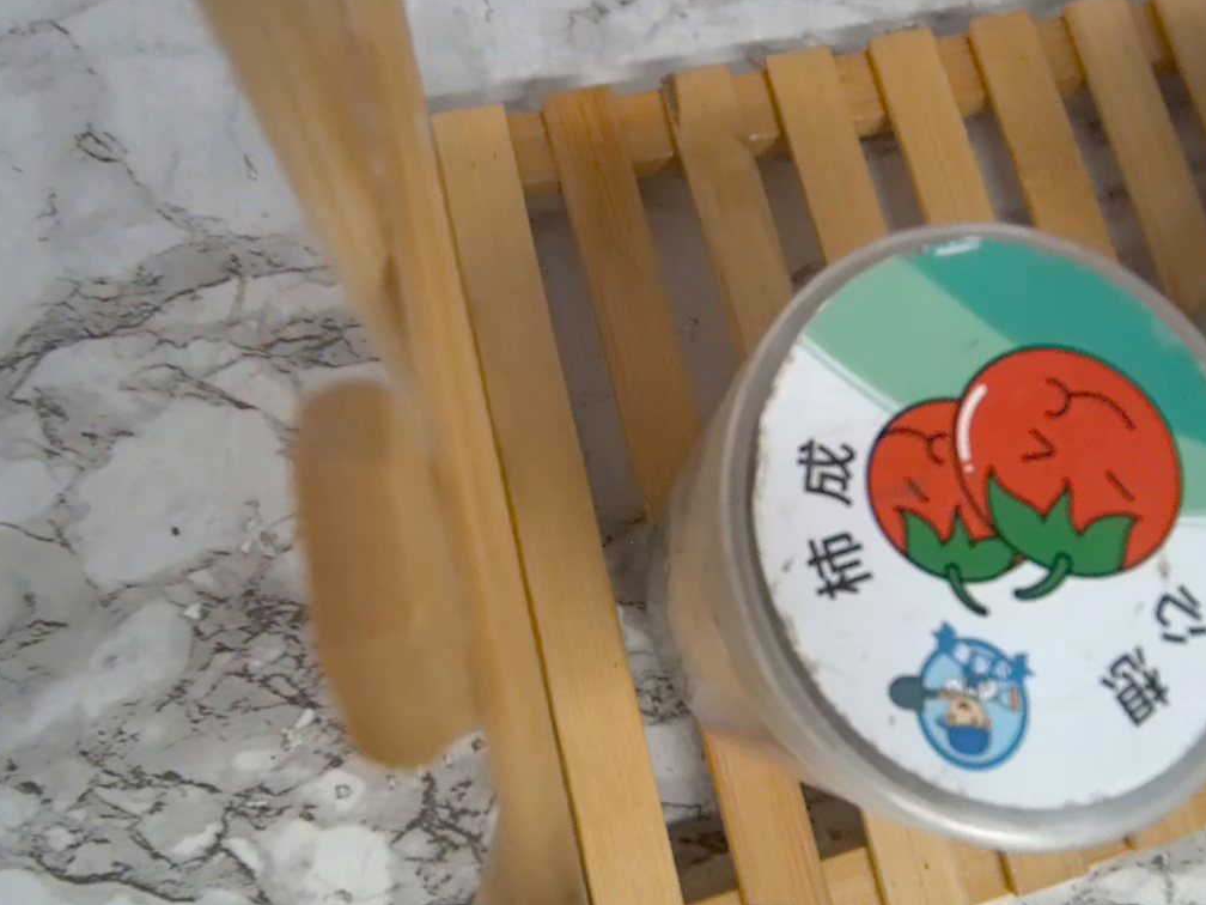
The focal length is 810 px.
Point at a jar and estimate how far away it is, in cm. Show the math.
Pixel: (968, 593)
Endpoints: (857, 804), (1138, 280)
Size in pixels = √((1138 − 857)² + (804 − 280)²) = 595 px
Real size ≈ 7.9 cm
Depth = focal length × real size / size in pixels = 810 × 7.9 / 595 = 10.8 cm
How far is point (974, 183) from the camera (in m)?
0.22
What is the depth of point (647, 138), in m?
0.22
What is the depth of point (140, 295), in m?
0.21
